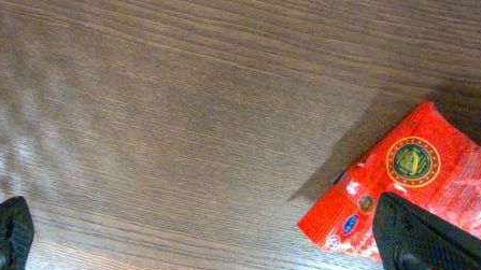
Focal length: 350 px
Query: left or right to line up w/ the red snack packet at (427, 165)?
Result: right
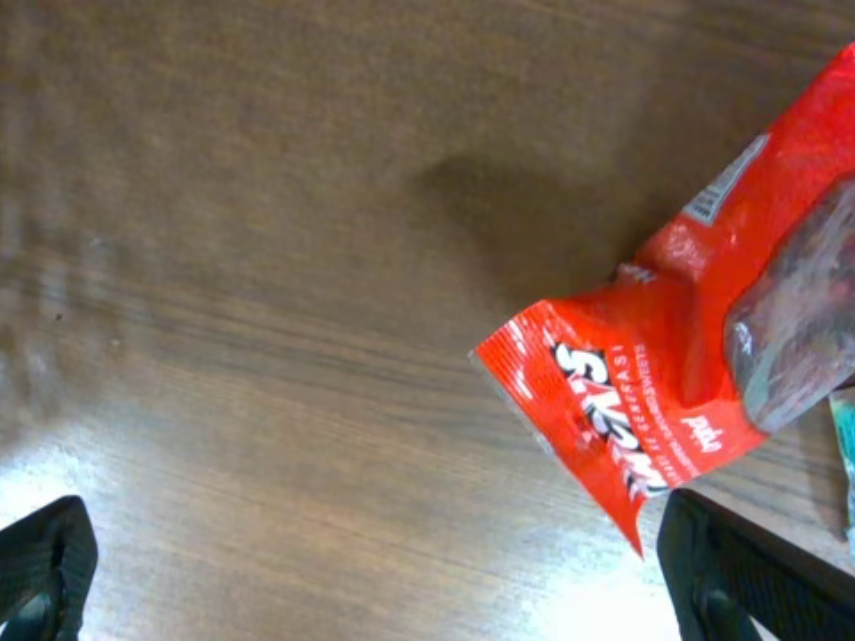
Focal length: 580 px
Query: left or right to line up w/ the red snack packet at (658, 367)?
Result: right
